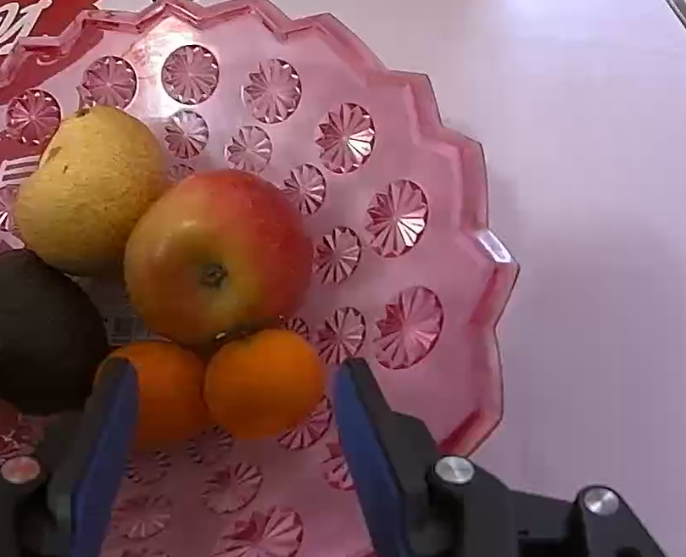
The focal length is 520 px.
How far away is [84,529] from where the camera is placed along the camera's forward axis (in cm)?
6.9

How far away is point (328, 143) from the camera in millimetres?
214

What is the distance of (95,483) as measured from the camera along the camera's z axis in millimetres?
77

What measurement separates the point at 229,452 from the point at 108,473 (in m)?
0.100

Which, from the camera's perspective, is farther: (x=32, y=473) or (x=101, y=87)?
(x=101, y=87)

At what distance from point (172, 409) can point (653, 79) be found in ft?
1.157

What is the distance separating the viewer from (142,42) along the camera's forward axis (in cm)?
21.9

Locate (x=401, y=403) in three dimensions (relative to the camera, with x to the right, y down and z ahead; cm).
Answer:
(1.9, 3.9, 15.8)

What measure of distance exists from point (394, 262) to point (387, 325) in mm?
24

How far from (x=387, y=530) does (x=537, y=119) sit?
10.07 inches

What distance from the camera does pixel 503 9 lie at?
318mm

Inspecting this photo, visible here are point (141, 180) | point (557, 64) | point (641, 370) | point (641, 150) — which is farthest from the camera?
point (557, 64)

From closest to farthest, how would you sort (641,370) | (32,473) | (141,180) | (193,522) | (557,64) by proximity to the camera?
(32,473) < (193,522) < (141,180) < (641,370) < (557,64)

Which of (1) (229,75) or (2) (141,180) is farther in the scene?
(1) (229,75)

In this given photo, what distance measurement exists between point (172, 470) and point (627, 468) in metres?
0.191

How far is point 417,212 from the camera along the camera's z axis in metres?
0.186

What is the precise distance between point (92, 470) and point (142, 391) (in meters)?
0.085

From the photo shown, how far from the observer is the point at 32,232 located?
0.560 ft

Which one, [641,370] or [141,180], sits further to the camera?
[641,370]

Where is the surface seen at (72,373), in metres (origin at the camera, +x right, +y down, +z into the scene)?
(-0.093, 0.035, 0.161)

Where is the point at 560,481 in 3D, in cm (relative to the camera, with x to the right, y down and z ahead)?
(9.4, 8.5, 19.2)

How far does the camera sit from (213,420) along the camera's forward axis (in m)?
0.172

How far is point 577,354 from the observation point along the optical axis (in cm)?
21.6
